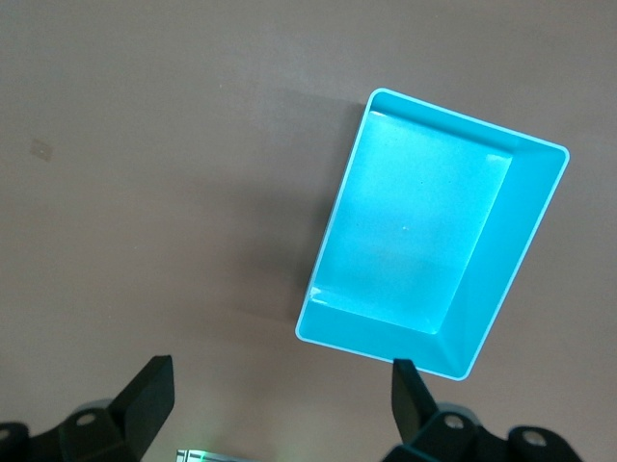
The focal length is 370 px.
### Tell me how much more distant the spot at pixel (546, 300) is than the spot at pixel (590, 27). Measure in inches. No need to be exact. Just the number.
4

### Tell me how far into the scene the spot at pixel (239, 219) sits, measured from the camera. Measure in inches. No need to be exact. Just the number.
21

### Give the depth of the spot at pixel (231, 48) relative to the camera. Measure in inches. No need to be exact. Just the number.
19

